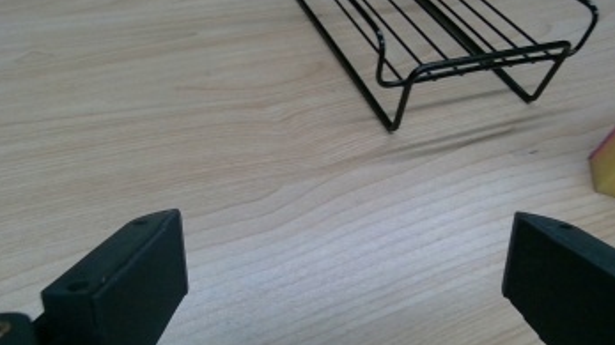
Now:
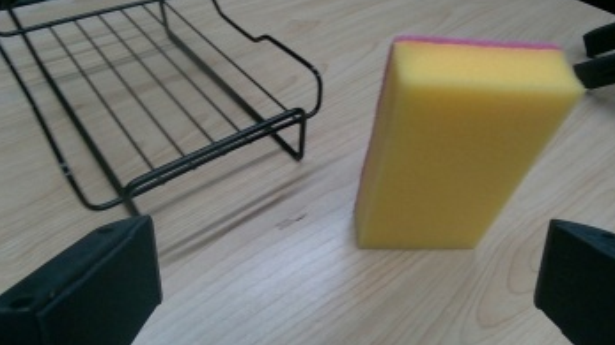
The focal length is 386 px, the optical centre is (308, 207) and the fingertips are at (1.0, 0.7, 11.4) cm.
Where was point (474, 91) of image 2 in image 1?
out of view
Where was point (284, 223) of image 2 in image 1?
[517, 152]
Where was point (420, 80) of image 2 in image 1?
out of view
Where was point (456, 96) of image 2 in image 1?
out of view
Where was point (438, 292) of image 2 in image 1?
out of view
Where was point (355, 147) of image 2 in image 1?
[586, 104]
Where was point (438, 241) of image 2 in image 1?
out of view
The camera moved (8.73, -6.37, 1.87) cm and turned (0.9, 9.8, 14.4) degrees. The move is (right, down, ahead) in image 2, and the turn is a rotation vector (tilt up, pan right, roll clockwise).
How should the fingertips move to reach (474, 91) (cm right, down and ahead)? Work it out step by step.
Same point in image 1: out of view, so can't triangulate
Depth ≈ 13.8 cm
Right of the camera = (x - centre x) × depth / focal length = (474 - 308) × 13.8 / 386 = 5.9 cm
Down from the camera = (y - centre y) × depth / focal length = (91 - 207) × 13.8 / 386 = -4.1 cm
Offset = (right, down, depth) - fingertips = (5.9, -4.1, 13.8) - (1.0, 0.7, 11.4) = (4.9, -4.8, 2.4) cm
Between the fingers? no
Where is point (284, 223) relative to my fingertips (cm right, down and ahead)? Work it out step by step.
Same point in image 1: (517, 152)
Lens distortion: small
With the camera's turn undone = (517, 152) rotated by (-0.9, -9.8, -14.4) degrees = (421, 123)
Disparity in x = 421 - 284 = 137 px
Pixels from centre = 421 - 308 = 113 px
Depth = (focal length × move right - pixels from centre × move ahead) / disparity = (386 × 8.73 - 113 × 1.87) / 137 = (3369.78 - 211.31) / 137 = 3158.47 / 137 = 23.1 cm
Right of the camera = (x - centre x) × depth / focal length = (284 - 308) × 23.1 / 386 = -1.4 cm
Down from the camera = (y - centre y) × depth / focal length = (223 - 207) × 23.1 / 386 = 1.0 cm
Offset = (right, down, depth) - fingertips = (-1.4, 1.0, 23.1) - (1.0, 0.7, 11.4) = (-2.4, 0.3, 11.7) cm
Between the fingers? no
